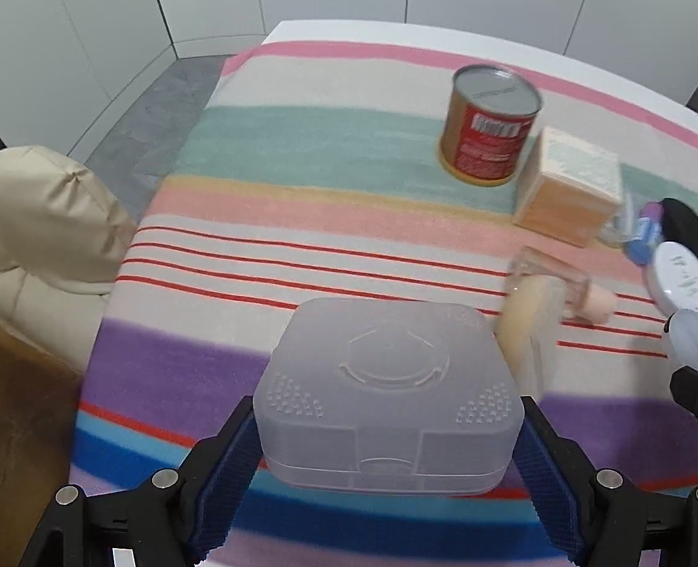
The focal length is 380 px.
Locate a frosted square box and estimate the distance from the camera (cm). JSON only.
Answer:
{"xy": [387, 379], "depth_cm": 10.6}

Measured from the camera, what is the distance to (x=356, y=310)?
0.449 ft

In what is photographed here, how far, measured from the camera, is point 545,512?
2.73 inches

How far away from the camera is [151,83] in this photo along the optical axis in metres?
1.131

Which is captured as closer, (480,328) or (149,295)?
(480,328)

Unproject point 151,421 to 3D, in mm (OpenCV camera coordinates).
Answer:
(-107, 71, 170)

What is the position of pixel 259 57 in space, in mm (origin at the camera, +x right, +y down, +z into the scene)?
(-93, -224, 316)

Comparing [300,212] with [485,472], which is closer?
[485,472]

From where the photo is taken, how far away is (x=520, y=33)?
80.5 cm

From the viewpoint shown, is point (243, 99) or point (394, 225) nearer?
point (394, 225)

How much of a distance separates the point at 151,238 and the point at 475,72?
0.229 m

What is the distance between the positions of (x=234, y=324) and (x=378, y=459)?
0.123 m

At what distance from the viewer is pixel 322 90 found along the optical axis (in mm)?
281

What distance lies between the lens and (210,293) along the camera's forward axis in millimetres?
202

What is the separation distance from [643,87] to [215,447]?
1.725 ft

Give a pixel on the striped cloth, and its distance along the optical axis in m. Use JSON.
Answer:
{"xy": [326, 149], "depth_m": 0.247}

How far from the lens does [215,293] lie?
202mm

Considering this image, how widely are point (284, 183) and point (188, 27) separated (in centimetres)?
134.0

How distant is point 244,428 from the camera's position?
0.094 metres

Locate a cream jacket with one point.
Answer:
[21, 215]
